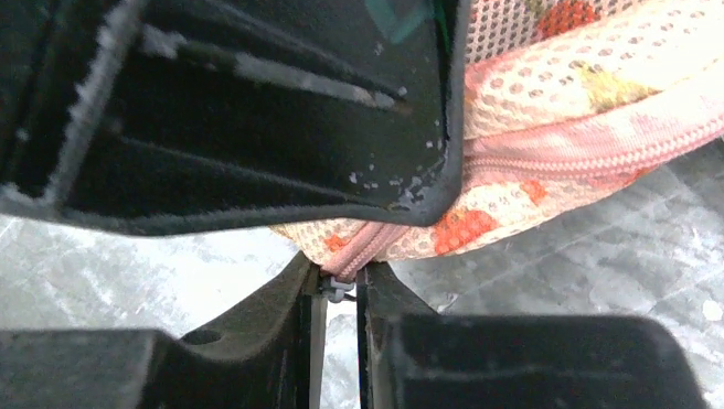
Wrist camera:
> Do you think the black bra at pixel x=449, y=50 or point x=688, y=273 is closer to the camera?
Can't see any black bra
> At what distance from the camera does point x=341, y=243 appear? In cm, please.
~11.3 cm
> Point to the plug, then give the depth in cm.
Not in view
